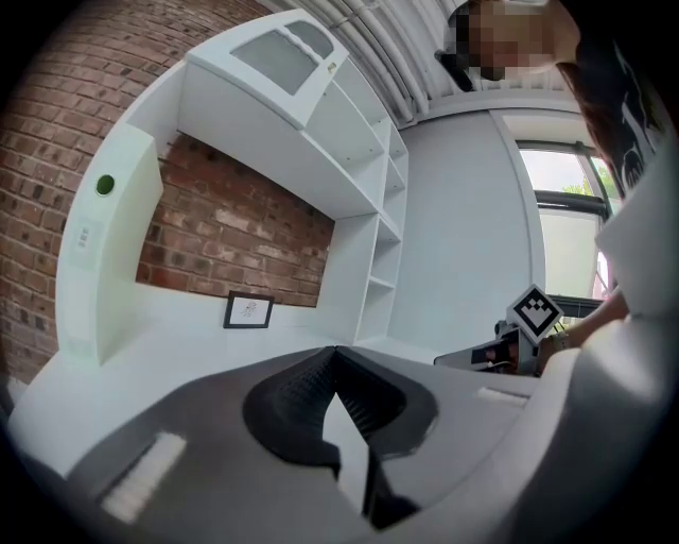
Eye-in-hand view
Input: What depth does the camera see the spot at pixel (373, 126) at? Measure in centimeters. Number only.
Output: 72.3
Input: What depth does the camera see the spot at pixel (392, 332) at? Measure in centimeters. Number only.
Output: 105.6
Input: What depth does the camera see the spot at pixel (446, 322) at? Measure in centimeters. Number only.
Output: 84.9
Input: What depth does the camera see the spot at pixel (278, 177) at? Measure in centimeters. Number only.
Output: 48.9
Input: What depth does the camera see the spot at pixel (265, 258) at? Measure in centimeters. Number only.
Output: 59.2
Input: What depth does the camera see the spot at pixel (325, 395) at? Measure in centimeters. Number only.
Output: 9.2
